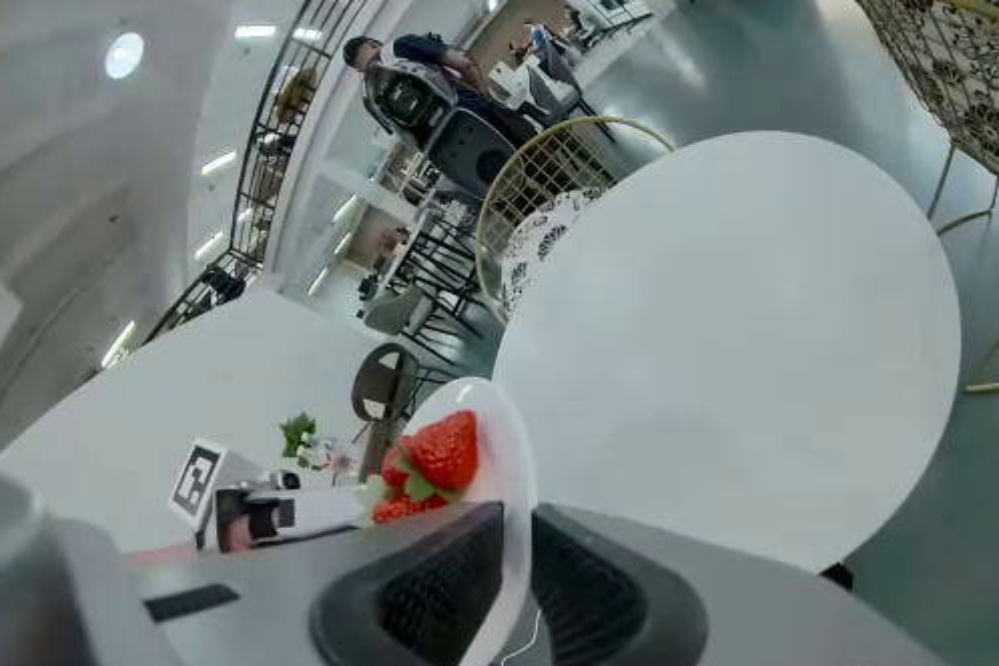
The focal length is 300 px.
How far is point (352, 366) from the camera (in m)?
3.216
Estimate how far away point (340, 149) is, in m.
3.537
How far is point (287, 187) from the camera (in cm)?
362.8
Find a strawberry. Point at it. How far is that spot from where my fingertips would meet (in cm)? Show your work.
Where the fingertips would meet: pixel (503, 507), depth ≈ 10.7 cm
Strawberry: pixel (440, 450), depth ≈ 15.0 cm
Forward = object depth − fingertip depth = 15.0 − 10.7 = 4.3 cm
Right of the fingertips ≈ -3.5 cm
Down from the fingertips ≈ -0.9 cm
Total distance = √(forward² + right² + down²) = √(4.3² + (-3.5)² + (-0.9)²) = 5.6 cm
